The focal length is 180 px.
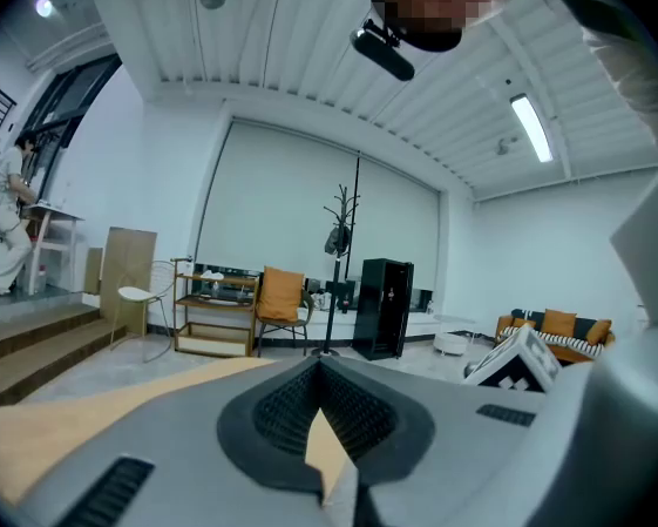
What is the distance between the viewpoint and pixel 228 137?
1.681 meters

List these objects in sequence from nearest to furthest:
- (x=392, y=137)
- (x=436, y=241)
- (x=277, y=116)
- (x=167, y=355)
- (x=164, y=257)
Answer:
(x=167, y=355), (x=164, y=257), (x=277, y=116), (x=392, y=137), (x=436, y=241)

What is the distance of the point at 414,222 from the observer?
8.647ft

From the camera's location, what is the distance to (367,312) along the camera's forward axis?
182.8 cm

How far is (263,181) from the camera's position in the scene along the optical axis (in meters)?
1.836

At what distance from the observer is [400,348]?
177.5 cm

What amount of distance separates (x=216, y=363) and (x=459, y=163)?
3.795 meters

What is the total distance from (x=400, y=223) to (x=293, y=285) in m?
1.831

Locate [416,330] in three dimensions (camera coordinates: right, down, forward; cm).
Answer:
(132.1, 98.6, 241.3)

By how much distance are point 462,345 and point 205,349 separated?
2.824 m

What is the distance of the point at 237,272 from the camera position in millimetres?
1766

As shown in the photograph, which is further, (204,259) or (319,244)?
(319,244)

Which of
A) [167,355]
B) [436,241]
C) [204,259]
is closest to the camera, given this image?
[167,355]

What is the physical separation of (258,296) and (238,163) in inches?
59.46

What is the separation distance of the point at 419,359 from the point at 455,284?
5.479 ft

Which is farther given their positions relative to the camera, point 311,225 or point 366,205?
point 366,205

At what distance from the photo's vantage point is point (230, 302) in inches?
58.06

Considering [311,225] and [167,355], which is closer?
[167,355]

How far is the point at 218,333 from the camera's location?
4.620ft

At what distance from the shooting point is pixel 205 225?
1.610 m

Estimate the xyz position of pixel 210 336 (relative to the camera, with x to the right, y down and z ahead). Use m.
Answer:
(-1.104, 0.678, 1.383)

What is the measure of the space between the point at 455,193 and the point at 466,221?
1.855 feet

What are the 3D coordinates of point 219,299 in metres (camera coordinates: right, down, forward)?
(-1.028, 0.340, 1.484)
